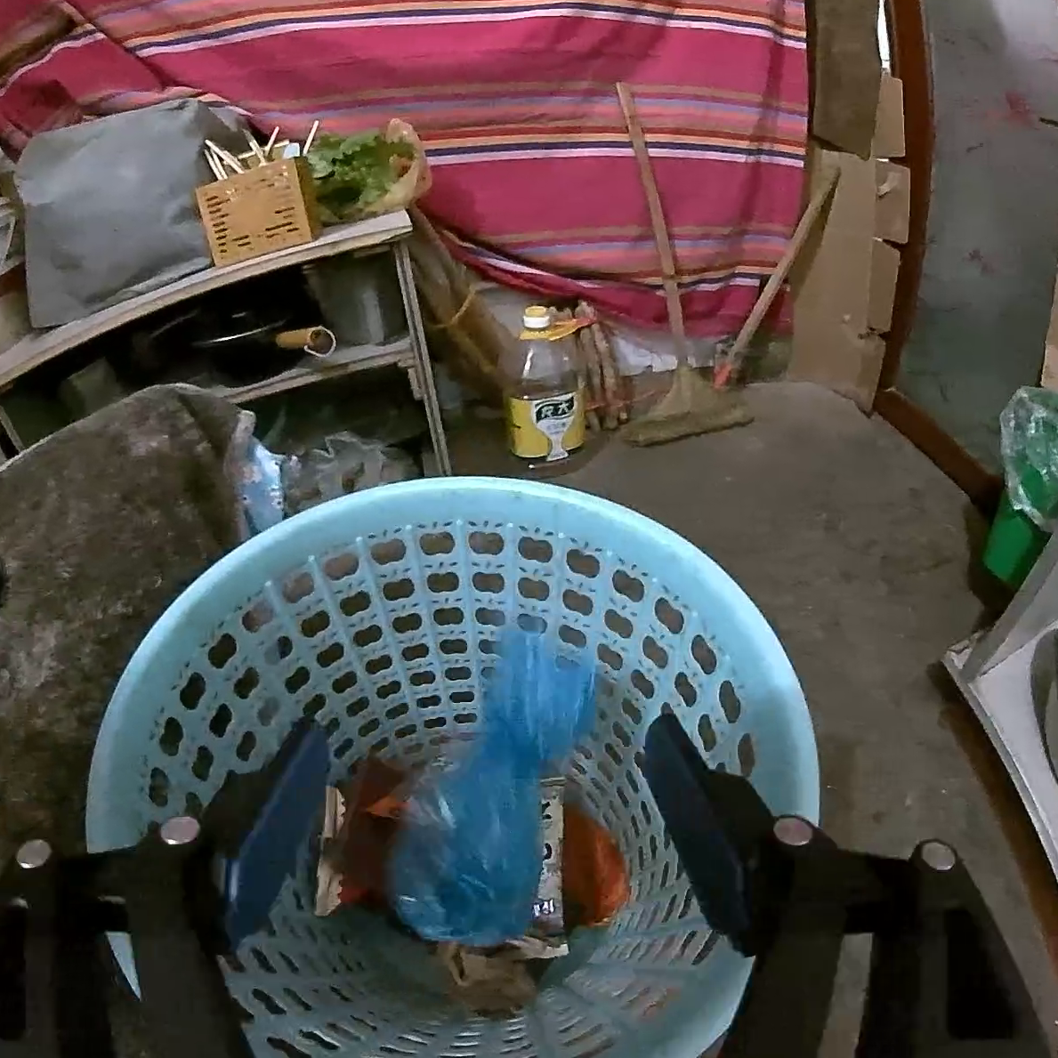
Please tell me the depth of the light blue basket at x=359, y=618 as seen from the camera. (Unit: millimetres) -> 273
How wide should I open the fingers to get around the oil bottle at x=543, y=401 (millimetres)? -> 134
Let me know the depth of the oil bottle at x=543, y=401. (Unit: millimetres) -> 968
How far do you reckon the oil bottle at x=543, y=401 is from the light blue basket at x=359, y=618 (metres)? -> 0.79
